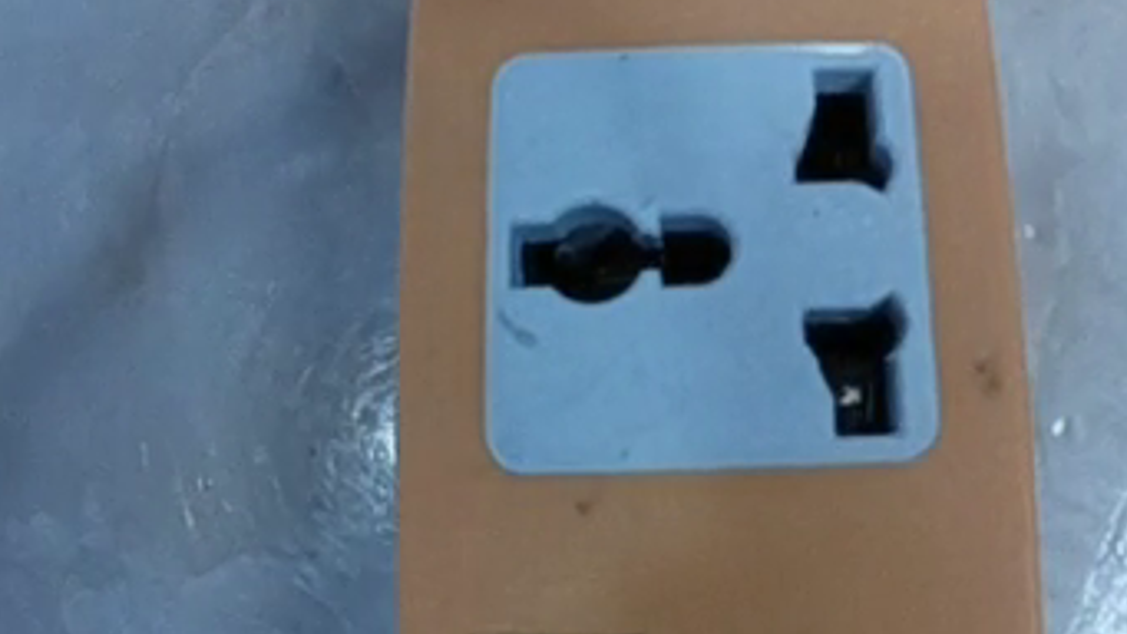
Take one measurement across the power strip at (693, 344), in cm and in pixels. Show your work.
Real span ≈ 4.7 cm
Opposite edges: (405, 351), (1020, 337)
Span in the image = √((1020 − 405)² + (351 − 337)²) = 615 px
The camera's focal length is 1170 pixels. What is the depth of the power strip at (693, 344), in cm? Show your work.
Depth = focal length × real span ÷ span in the image = 1170 × 4.7 ÷ 615 = 8.9 cm
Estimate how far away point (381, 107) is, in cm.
13.1
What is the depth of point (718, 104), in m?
0.090
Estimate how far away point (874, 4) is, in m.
0.092
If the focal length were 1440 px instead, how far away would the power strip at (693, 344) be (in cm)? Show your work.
Depth = focal length × real span ÷ span in the image = 1440 × 4.7 ÷ 615 = 11.0 cm
